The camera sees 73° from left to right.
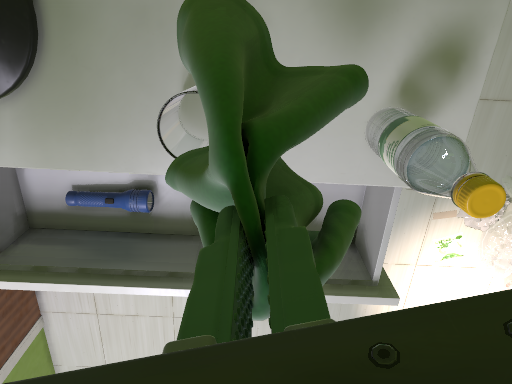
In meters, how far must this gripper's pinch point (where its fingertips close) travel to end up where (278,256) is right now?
0.05

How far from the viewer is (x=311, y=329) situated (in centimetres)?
6.2

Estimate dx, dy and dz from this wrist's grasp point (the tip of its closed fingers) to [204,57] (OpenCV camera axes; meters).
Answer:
(-0.026, -0.078, 0.017)

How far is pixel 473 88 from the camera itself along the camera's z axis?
1.440ft

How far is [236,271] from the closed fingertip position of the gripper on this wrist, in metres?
0.05

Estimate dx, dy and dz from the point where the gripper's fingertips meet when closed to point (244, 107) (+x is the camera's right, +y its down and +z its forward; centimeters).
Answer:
(-0.7, -5.8, 3.7)

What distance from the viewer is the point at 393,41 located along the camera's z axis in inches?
16.39

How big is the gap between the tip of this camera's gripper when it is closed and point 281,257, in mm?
48

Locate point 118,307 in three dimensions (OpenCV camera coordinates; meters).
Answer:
(-0.716, 0.601, 1.813)

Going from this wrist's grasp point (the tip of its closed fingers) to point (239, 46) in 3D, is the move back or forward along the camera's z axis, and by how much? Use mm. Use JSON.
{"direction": "forward", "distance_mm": 32}

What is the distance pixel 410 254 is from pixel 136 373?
5.933ft

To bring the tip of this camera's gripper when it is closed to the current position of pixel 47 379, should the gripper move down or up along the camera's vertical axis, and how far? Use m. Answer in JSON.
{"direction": "down", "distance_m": 0.024}

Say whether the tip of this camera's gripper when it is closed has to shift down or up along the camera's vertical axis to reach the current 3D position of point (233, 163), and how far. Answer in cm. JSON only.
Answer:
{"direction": "up", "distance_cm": 2.3}

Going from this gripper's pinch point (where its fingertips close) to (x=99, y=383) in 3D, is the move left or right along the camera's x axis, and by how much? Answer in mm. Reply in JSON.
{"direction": "left", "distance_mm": 30}

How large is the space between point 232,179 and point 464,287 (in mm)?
2009

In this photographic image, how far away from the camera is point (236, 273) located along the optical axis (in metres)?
0.11

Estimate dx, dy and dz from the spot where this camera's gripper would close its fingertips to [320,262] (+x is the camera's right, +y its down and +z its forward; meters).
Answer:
(0.029, 0.021, 0.011)

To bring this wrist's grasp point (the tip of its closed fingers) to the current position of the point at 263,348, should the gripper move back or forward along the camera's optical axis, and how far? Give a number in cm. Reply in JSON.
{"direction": "back", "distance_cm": 9.1}

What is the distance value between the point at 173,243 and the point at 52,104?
351 mm

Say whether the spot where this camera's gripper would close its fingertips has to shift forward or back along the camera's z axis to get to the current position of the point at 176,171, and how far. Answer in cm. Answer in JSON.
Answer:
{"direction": "forward", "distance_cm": 7.0}
